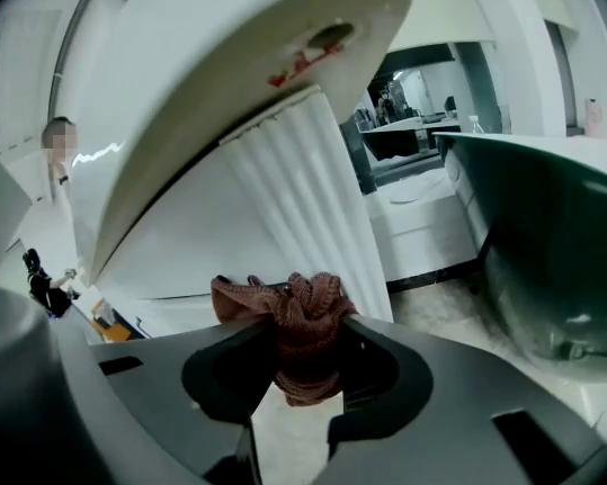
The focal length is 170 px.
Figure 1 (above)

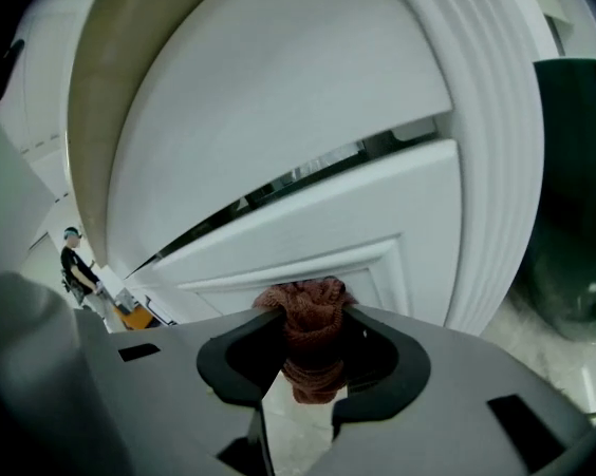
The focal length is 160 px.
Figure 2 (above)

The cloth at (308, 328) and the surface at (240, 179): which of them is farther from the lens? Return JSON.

{"answer": "cloth at (308, 328)"}

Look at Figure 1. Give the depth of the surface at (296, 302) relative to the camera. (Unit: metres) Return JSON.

{"answer_m": 0.099}

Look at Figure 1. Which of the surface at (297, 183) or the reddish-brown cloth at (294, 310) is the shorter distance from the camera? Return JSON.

{"answer": "surface at (297, 183)"}

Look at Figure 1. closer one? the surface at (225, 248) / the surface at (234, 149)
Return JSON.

{"answer": "surface at (234, 149)"}

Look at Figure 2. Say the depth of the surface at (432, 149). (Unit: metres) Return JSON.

{"answer_m": 0.037}

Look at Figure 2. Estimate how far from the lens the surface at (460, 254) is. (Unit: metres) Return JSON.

{"answer_m": 0.055}

